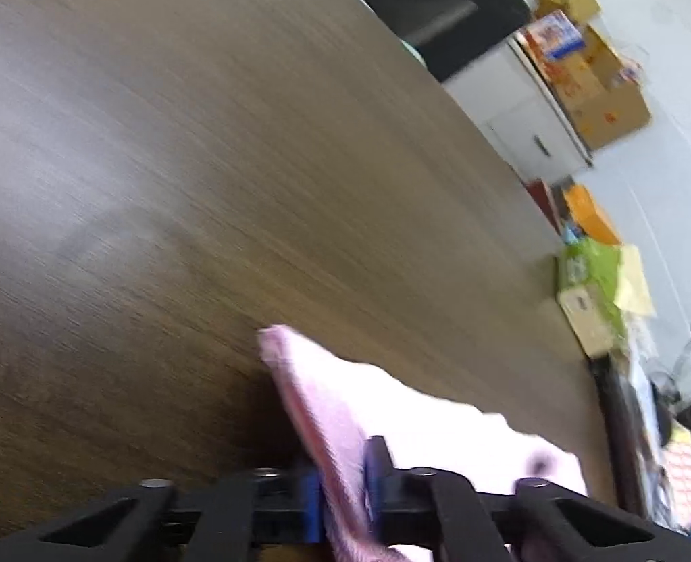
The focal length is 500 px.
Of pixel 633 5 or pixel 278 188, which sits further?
pixel 633 5

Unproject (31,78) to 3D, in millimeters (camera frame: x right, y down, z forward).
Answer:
(-100, -68, 130)

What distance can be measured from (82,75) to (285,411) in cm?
13.5

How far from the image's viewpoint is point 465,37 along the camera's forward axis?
95.9 centimetres

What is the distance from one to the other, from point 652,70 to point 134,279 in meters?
2.252

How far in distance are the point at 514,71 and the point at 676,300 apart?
0.886 meters

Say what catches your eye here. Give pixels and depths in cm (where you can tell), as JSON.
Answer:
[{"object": "pink towel", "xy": [404, 413]}, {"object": "dark wooden table", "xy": [67, 142], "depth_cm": 13.3}]

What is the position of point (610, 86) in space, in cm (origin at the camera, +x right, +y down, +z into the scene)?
(94.8, -72.9, 155.5)

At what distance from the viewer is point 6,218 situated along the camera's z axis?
109 mm

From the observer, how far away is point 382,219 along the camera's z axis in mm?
267

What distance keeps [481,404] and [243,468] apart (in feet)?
0.567

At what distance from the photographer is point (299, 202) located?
0.703ft

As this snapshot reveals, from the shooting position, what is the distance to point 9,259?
106 mm

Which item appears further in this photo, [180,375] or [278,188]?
[278,188]

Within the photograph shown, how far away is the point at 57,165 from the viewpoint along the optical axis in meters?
0.128

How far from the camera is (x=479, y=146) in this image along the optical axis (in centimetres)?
53.0

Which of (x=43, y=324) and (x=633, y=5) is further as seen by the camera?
(x=633, y=5)

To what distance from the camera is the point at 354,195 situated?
255 mm
